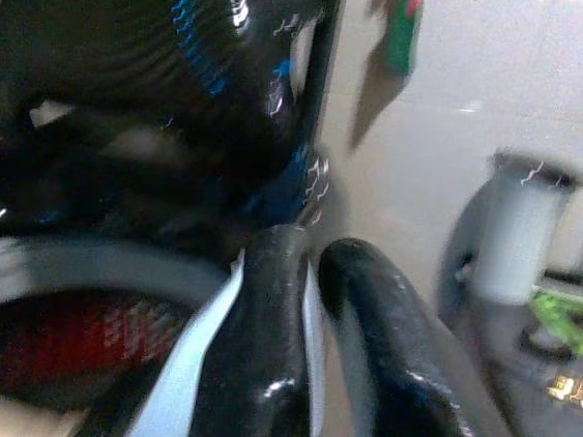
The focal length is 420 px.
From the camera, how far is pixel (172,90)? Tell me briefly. Looks like 49.1 centimeters.
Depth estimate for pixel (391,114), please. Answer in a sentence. The camera is 83.5 centimeters from pixel (391,114).
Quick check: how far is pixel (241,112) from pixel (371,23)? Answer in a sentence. My estimate is 44.7 centimeters.
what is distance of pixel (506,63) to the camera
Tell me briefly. Roughly 77.9 centimeters from the viewpoint.
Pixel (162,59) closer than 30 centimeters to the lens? No
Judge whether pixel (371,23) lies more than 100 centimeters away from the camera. No
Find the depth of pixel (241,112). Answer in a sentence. That's 50.0 centimeters.
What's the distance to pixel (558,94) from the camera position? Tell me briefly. 76.6 centimeters.
